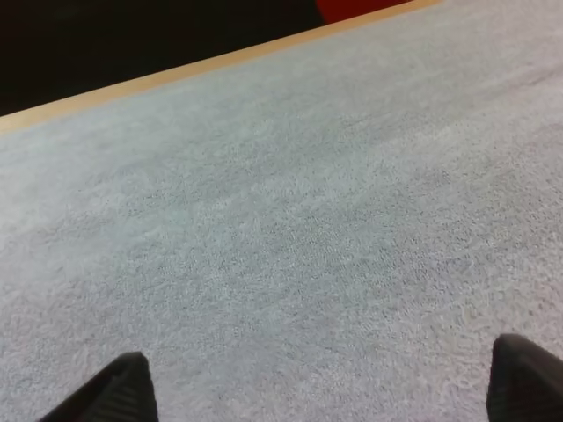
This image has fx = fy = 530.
Which one is more distant from the lens: the spot at pixel (339,384) or the spot at pixel (522,389)?

The spot at pixel (339,384)

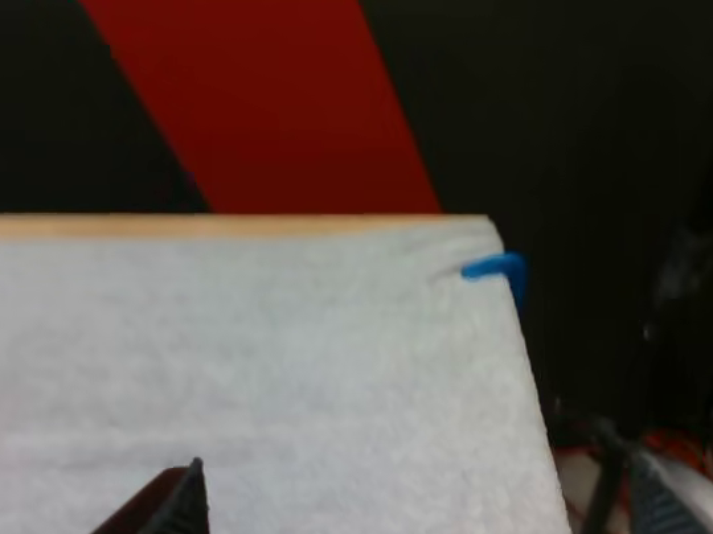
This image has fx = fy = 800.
Which one is more distant from the lens: the spot at pixel (298,332) or the spot at pixel (167,463)?

The spot at pixel (298,332)

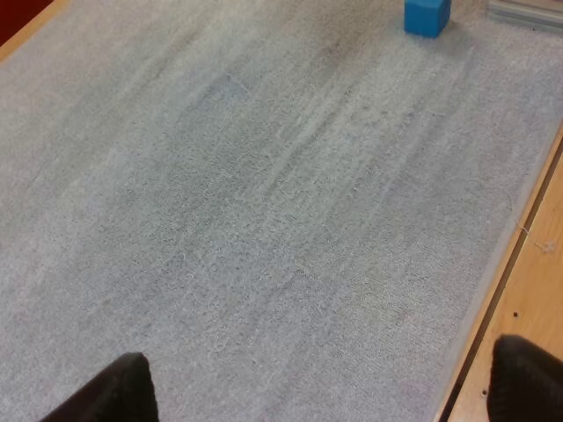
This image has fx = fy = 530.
Which one is more distant from the lens: the spot at pixel (11,76) or the spot at pixel (435,140)?

The spot at pixel (11,76)

